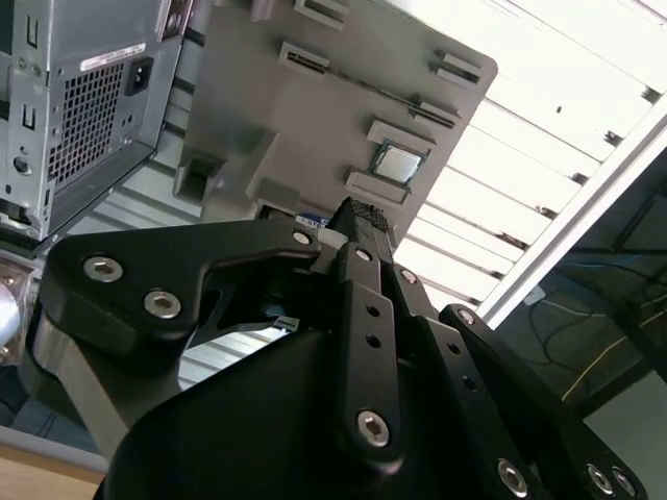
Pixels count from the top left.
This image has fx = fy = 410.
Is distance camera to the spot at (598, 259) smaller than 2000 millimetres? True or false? True
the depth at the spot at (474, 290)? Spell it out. Four hundred thirty-nine millimetres
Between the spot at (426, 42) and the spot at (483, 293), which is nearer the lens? The spot at (426, 42)
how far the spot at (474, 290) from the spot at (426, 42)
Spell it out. Two hundred fifty-two millimetres
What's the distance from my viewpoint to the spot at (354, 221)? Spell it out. One hundred fifty-five millimetres
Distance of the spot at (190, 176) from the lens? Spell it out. Three hundred forty-nine millimetres
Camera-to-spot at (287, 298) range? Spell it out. One hundred thirteen millimetres
